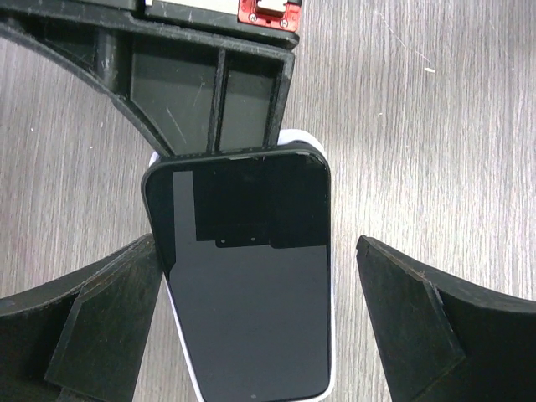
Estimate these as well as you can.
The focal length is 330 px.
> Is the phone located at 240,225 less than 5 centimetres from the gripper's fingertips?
Yes.
